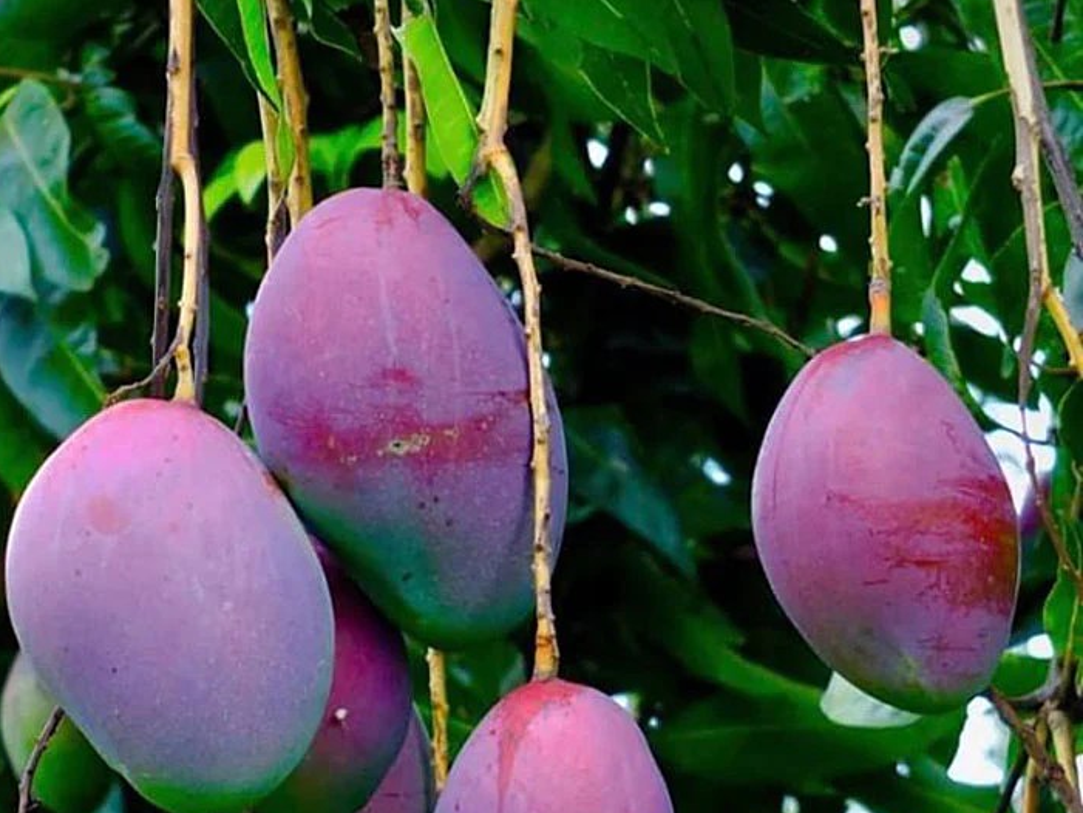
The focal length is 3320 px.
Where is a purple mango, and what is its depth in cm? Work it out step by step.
Position in the image: (172, 605)
Edge pixels: (101, 413), (249, 806)
Size in pixels = sqrt((249 - 101)^2 + (806 - 413)^2) = 420 px
True size: about 10.2 cm
Depth = focal length * true size / size in pixels = 3320 * 10.2 / 420 = 80.6 cm
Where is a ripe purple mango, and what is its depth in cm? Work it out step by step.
Position in the image: (404, 415)
Edge pixels: (332, 198), (478, 640)
Size in pixels = sqrt((478 - 332)^2 + (640 - 198)^2) = 465 px
True size: about 11.9 cm
Depth = focal length * true size / size in pixels = 3320 * 11.9 / 465 = 85.0 cm
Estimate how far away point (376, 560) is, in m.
0.859
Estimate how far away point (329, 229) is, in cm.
85.6
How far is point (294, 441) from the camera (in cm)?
85.0
